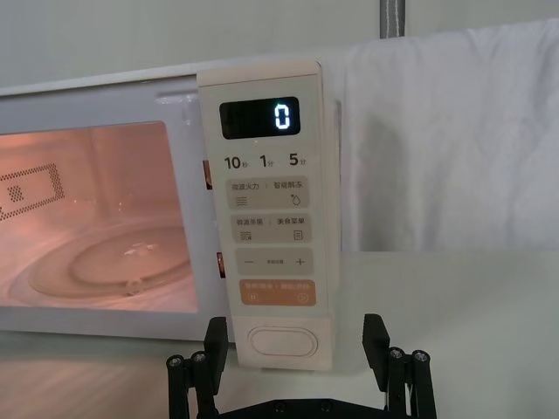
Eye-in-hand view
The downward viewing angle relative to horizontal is 19°.
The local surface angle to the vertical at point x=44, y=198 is 6°.
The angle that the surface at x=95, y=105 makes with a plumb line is 3°.
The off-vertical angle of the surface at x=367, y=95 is 2°.
